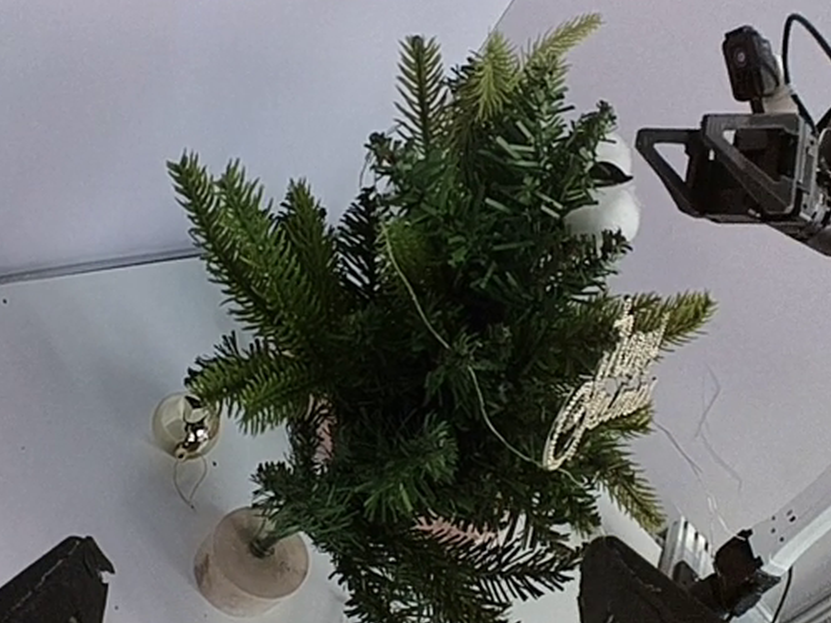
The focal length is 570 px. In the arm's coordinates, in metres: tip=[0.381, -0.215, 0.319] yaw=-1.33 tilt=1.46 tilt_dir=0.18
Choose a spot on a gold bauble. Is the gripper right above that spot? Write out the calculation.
Gold bauble: at (182, 425)
Where the gripper would land: below the picture
Offset right in the picture ≈ -0.004 m
Offset up in the picture ≈ 0.253 m
Picture right, in the arm's axes = (cos(yaw), sin(yaw)) = (cos(-1.33), sin(-1.33)) = (0.238, -0.971)
Picture up, in the arm's axes = (-sin(yaw), cos(yaw)) = (0.971, 0.238)
Move = offset right · picture right + offset up · picture up = -0.004 · (0.238, -0.971) + 0.253 · (0.971, 0.238) = (0.245, 0.064) m
Goal = tip + move = (0.381, -0.215) + (0.245, 0.064) = (0.626, -0.151) m
Length of the move = √(0.245² + 0.064²) = 0.253 m
Lined up (within 0.02 m)? 0.253 ≥ 0.02, so no
